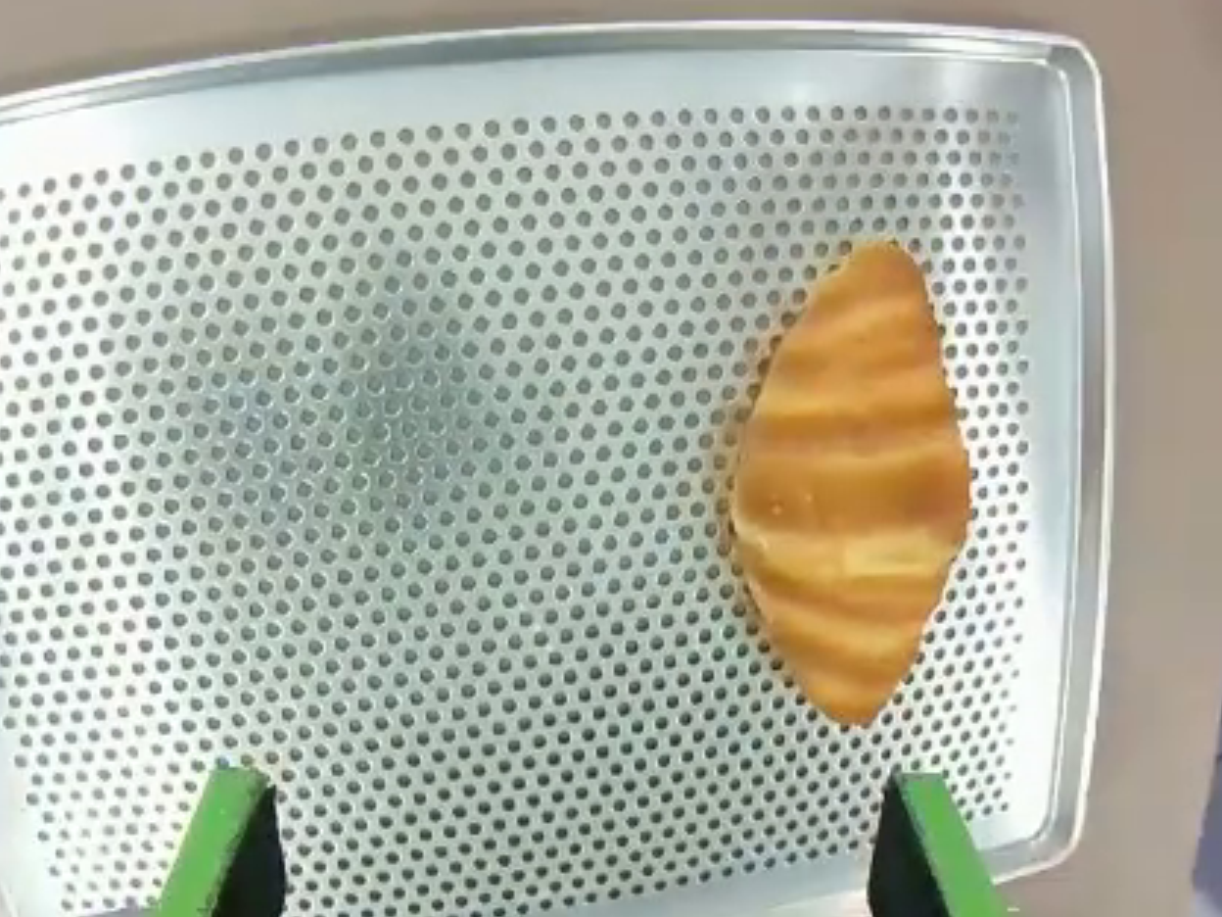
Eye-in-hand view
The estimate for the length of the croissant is 144 millimeters.
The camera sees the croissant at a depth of 286 millimeters.
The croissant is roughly 71 millimeters across.
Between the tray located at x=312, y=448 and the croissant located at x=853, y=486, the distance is 154 millimeters.
